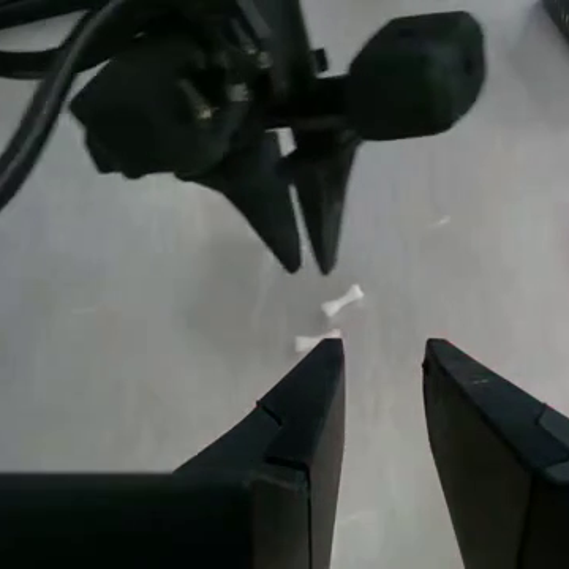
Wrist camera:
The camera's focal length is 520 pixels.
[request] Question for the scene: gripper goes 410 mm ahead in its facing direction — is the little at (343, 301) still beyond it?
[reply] nope
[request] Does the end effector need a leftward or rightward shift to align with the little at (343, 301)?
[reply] left
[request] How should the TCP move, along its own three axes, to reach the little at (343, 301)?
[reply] 12 mm to the left, then 57 mm down, then 177 mm forward
